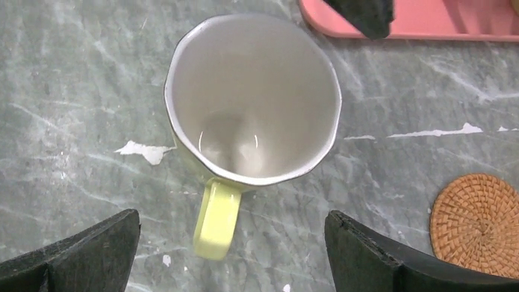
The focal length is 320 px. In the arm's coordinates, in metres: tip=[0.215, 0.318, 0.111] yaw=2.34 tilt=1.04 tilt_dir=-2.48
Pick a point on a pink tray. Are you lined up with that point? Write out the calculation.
Pink tray: at (470, 20)
Spot straight below the gripper: (231, 218)
Error right in the picture ≈ 0.246 m
Error up in the picture ≈ 0.196 m
Picture right, in the arm's axes = (cos(yaw), sin(yaw)) = (cos(2.34), sin(2.34)) = (-0.696, 0.718)
Picture up, in the arm's axes = (-sin(yaw), cos(yaw)) = (-0.718, -0.696)
Move = error right × picture right + error up × picture up = 0.246 × (-0.696, 0.718) + 0.196 × (-0.718, -0.696) = (-0.312, 0.040) m
New position = tip + move = (0.215, 0.318) + (-0.312, 0.040) = (-0.097, 0.358) m
Length of the move = √((-0.312)² + 0.040²) = 0.315 m
Lined up (within 0.02 m)? 0.315 ≥ 0.02, so no
